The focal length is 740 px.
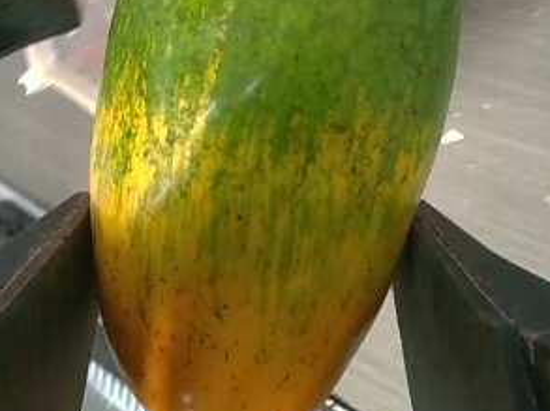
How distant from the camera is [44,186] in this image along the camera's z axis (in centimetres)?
68.7

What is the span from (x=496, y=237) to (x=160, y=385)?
0.32 metres

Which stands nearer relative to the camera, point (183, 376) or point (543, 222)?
point (183, 376)

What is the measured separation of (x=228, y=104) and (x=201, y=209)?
1.6cm

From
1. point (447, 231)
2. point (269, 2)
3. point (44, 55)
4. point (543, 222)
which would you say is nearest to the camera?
point (269, 2)

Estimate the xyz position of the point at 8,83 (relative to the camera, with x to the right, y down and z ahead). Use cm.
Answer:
(-25.8, -11.8, 69.9)

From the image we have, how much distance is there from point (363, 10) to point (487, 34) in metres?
0.32

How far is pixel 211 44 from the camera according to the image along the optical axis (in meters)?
0.10

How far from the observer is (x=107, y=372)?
664 mm

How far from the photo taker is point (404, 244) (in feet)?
0.41

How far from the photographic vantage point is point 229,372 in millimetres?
121

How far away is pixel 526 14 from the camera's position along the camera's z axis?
0.38 m

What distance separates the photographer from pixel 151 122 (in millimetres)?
107

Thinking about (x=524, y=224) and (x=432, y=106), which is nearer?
(x=432, y=106)

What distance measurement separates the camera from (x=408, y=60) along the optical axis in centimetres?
10.5

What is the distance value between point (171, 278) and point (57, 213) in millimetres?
28

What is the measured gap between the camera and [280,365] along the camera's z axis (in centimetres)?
12.2

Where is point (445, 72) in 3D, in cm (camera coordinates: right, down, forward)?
(2.7, -2.1, 11.4)

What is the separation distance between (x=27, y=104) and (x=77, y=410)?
61.0 centimetres

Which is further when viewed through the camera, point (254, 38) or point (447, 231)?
point (447, 231)

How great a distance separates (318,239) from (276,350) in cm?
2.1

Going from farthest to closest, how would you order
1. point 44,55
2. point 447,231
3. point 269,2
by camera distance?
point 44,55 > point 447,231 > point 269,2

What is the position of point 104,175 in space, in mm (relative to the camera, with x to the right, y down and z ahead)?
(-27, -5, 117)
